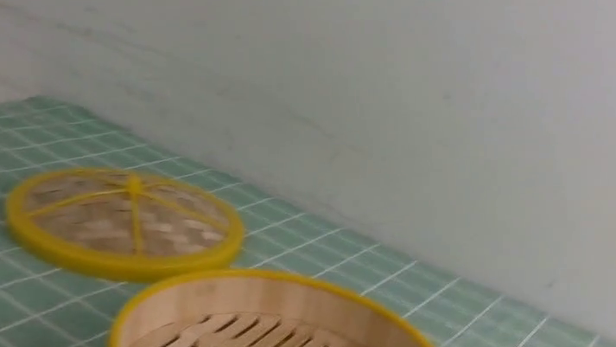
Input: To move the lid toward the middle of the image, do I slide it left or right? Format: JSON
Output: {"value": "right"}
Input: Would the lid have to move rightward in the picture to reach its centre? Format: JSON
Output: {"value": "yes"}
